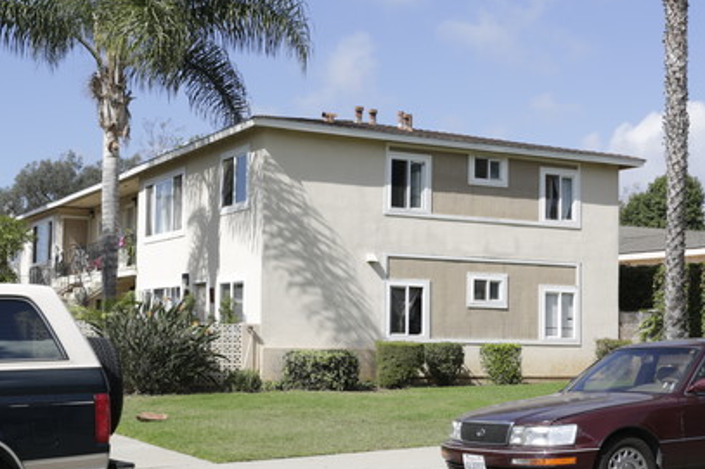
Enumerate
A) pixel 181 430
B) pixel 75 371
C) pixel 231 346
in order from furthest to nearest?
pixel 231 346
pixel 181 430
pixel 75 371

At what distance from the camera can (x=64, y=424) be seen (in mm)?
6936

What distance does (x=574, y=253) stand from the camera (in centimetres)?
2701

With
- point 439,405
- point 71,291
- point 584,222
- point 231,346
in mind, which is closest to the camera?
point 439,405

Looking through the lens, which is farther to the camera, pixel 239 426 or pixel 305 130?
pixel 305 130

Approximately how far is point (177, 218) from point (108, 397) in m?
20.2

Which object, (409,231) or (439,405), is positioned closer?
(439,405)

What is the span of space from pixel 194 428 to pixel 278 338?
28.0 ft

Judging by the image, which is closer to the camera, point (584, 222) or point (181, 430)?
point (181, 430)

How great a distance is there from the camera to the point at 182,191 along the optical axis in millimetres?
27004

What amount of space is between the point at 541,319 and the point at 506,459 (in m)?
17.5

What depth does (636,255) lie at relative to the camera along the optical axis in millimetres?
35489

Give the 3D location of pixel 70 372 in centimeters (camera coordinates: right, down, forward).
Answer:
(-192, 94, 706)

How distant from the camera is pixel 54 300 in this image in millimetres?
7328

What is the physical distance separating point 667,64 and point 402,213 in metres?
6.66

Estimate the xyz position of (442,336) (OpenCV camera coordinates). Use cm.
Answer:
(212, 241, 2479)

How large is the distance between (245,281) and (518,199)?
7.38 meters

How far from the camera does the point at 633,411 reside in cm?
928

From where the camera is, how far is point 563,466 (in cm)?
890

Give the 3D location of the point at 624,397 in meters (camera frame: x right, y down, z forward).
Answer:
(2.49, 1.49, 9.68)

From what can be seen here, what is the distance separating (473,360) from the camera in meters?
25.0

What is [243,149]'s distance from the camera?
935 inches

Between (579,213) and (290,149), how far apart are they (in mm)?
8260
